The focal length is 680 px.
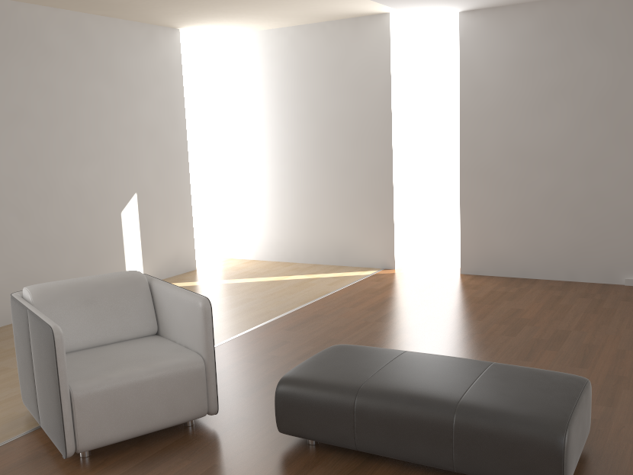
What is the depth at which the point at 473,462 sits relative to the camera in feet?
8.68

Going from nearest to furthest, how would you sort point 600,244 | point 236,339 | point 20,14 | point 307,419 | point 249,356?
point 307,419 < point 249,356 < point 236,339 < point 20,14 < point 600,244

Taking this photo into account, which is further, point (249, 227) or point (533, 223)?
point (249, 227)

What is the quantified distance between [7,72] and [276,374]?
3.38 meters

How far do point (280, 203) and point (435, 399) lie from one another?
514cm

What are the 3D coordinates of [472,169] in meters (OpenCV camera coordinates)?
(1.50, -0.65, 6.56)

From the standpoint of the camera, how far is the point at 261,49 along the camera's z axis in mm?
7525

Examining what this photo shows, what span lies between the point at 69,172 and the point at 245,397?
3224mm

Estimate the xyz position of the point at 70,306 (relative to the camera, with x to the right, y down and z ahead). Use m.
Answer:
(-1.28, 0.36, 3.50)

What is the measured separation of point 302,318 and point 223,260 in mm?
2925

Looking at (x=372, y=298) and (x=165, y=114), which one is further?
(x=165, y=114)

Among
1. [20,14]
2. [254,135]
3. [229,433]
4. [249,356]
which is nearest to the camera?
[229,433]

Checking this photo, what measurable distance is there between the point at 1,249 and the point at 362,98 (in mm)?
3736

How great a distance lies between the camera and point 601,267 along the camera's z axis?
611 cm

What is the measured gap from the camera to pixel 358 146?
7118 millimetres

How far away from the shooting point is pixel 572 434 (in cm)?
255

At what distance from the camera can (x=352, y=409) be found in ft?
9.47

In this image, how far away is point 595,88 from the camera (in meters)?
5.92

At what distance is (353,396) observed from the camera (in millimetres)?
2902

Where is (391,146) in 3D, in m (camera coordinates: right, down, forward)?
(0.77, -0.93, 6.93)

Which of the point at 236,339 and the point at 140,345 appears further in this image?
the point at 236,339

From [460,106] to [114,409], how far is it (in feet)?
15.2

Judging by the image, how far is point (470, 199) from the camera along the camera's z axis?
260 inches
